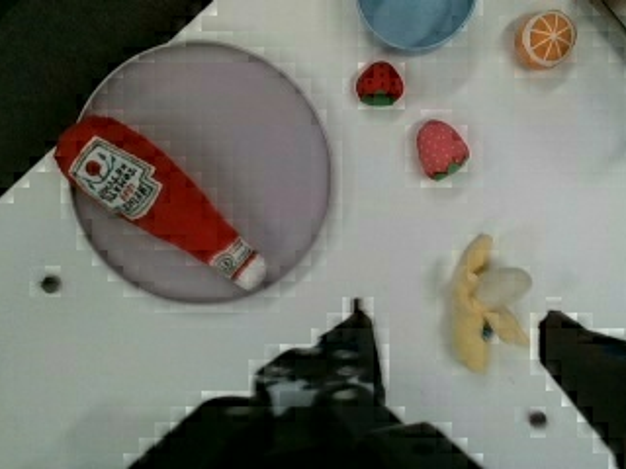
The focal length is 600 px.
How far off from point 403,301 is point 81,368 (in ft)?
1.053

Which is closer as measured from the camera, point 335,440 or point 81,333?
point 335,440

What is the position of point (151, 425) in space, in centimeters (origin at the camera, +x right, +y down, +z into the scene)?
(-15.7, 18.6, 59.9)

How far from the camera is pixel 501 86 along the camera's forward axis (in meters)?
0.586

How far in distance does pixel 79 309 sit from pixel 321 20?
0.369m

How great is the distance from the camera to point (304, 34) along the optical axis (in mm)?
593

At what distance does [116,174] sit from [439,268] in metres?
0.311

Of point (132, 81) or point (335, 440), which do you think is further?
point (132, 81)

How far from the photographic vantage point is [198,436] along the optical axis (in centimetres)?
9.7

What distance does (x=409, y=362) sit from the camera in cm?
58.7

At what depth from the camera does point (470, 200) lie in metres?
0.586

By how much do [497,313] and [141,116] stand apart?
0.397 m

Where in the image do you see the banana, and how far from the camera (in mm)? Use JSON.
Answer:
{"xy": [486, 311], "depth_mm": 579}

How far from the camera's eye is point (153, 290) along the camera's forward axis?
1.955 feet

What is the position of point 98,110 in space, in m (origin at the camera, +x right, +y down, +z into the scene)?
(-0.207, -0.121, 0.597)

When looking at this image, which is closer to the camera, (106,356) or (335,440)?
(335,440)

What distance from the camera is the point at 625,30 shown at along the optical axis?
0.583 metres

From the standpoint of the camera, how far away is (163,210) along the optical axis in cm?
53.9
